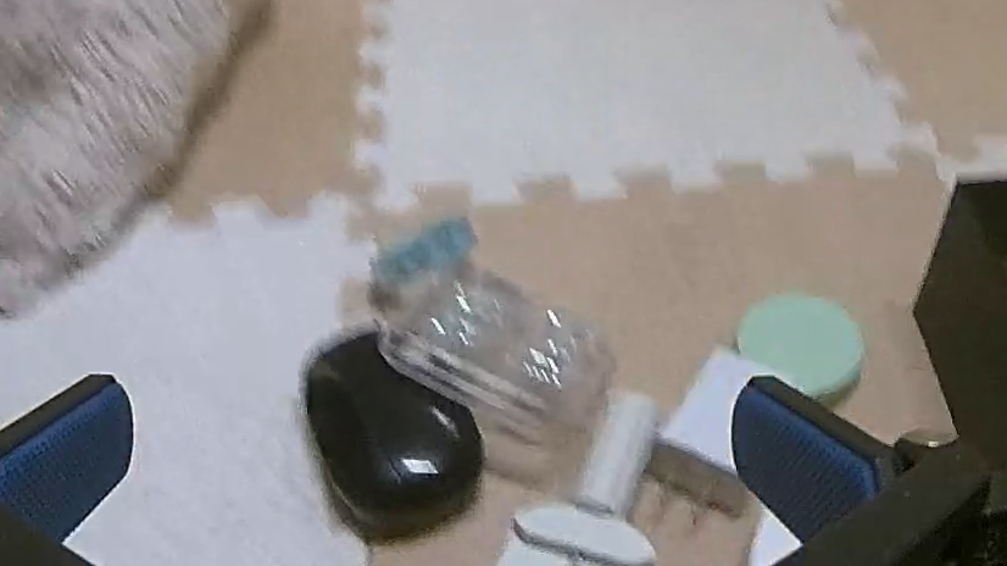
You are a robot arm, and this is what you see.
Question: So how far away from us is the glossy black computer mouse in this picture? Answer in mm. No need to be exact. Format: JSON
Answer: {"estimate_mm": 284}

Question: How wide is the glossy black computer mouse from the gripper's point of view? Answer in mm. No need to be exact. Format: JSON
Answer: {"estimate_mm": 48}

